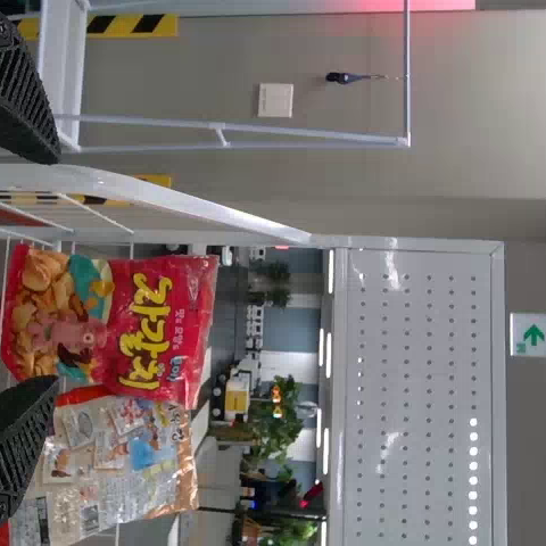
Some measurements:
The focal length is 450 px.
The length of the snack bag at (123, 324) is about 213 mm.
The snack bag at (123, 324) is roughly 130 mm across.
